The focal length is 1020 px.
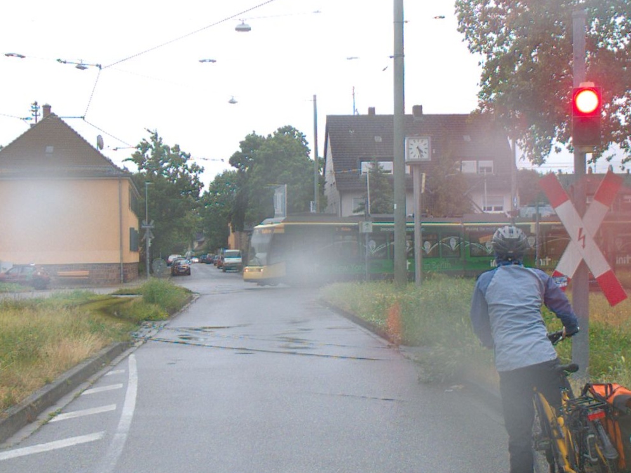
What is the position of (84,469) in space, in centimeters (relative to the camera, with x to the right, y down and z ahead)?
(-166, 159, 727)

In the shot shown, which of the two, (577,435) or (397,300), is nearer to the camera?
(577,435)

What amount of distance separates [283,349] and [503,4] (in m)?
7.97

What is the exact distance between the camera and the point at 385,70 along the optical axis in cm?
2801

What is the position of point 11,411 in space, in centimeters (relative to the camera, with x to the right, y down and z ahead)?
(-261, 143, 874)

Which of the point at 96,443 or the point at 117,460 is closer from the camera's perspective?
the point at 117,460

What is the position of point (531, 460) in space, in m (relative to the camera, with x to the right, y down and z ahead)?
(1.27, 1.25, 6.01)

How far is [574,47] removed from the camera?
3403cm

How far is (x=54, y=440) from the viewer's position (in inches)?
338

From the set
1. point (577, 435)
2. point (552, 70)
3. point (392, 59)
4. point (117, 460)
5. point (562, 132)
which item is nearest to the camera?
point (577, 435)

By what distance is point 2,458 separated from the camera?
7967mm

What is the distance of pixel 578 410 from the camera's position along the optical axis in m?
5.87

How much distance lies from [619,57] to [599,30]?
1180 mm

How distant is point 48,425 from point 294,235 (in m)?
40.3

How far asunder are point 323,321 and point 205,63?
6.39 m

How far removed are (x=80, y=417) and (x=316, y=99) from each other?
204 feet

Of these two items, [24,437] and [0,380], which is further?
[0,380]

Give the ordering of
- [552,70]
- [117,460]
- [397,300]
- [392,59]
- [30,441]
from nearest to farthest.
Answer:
[117,460] < [30,441] < [397,300] < [392,59] < [552,70]

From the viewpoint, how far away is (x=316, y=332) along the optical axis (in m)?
19.6

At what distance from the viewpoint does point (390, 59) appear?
26.2 meters

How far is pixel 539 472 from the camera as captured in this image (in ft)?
19.5

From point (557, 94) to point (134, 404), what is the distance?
2814 cm

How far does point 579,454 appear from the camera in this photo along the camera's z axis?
214 inches
